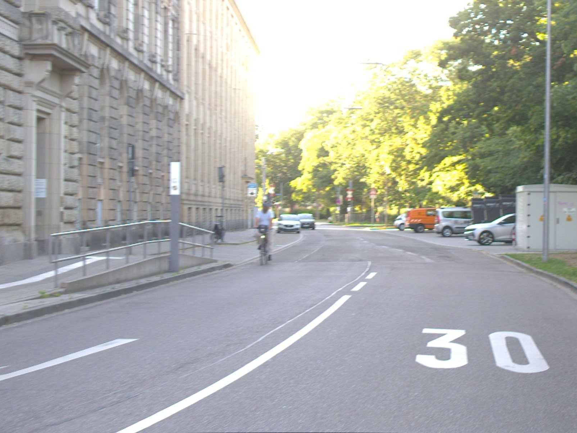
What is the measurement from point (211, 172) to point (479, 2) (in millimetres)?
23216

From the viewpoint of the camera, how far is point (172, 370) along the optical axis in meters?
11.3

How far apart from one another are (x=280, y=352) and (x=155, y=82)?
122ft

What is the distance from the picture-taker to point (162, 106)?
51999 mm

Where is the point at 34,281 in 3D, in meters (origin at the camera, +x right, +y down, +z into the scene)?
(-4.34, 1.11, 21.08)

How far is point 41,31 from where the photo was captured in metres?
26.3

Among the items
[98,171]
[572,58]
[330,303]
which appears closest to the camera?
[330,303]

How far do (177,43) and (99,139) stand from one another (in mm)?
18062

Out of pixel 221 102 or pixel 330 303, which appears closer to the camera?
pixel 330 303

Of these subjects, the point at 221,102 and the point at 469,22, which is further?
the point at 221,102

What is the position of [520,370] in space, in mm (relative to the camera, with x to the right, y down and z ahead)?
(2262, 1490, 12029)

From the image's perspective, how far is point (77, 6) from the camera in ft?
101

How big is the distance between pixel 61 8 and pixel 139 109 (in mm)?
15457

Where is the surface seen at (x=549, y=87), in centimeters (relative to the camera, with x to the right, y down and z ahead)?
(897, -441, 4256)

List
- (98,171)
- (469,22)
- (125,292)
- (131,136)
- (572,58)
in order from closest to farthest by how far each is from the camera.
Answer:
(125,292), (98,171), (572,58), (131,136), (469,22)

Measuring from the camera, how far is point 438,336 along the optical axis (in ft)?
49.0

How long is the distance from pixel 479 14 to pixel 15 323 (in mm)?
34144

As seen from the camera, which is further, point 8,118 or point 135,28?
point 135,28

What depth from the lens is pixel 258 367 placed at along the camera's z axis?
11.6 meters

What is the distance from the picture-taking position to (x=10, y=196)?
24.6 metres

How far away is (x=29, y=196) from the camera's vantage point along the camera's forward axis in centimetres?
2596

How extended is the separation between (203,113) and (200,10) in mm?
5220

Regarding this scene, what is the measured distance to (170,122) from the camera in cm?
5268
